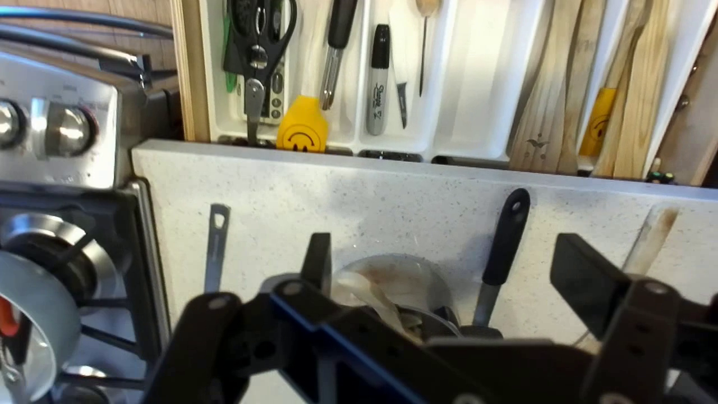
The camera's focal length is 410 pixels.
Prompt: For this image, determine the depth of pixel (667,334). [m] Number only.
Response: 0.089

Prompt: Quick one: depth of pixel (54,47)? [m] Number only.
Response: 0.521

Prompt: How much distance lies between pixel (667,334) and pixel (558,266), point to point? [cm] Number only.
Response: 6.7

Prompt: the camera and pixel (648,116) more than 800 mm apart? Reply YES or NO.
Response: NO

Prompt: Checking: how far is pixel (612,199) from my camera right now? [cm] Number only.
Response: 42.9

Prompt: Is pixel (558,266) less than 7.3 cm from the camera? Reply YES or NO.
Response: NO

